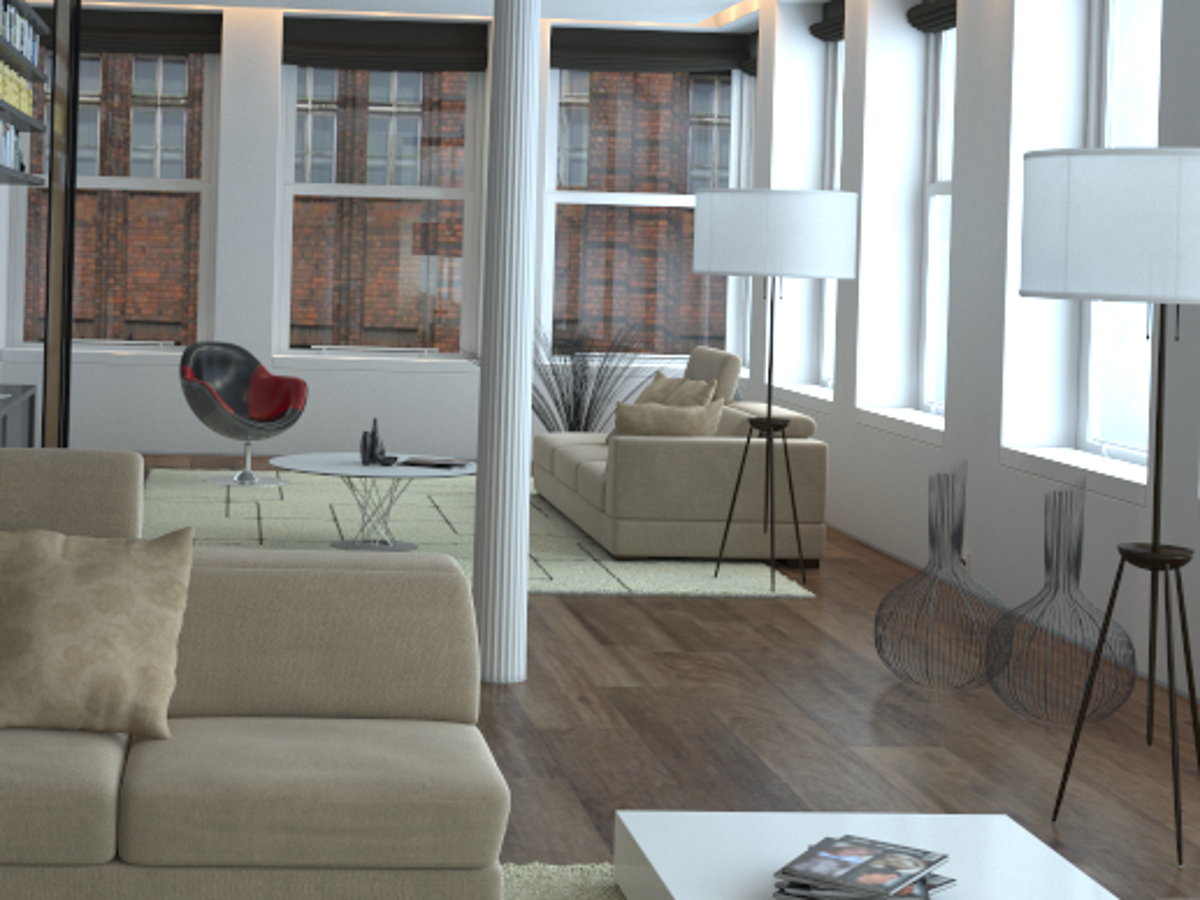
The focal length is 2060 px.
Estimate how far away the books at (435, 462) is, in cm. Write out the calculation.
Edge pixels: (399, 458), (468, 466)
Physical size ≈ 33.2 cm
Size in the image = √((468 − 399)² + (466 − 458)²) = 69 px
Distance from the camera = focal length × physical size ÷ size in the image = 2060 × 33.2 ÷ 69 = 991.2 cm
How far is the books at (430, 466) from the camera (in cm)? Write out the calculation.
Edge pixels: (396, 463), (471, 468)
Physical size ≈ 35.8 cm
Size in the image = √((471 − 396)² + (468 − 463)²) = 75 px
Distance from the camera = focal length × physical size ÷ size in the image = 2060 × 35.8 ÷ 75 = 983.3 cm
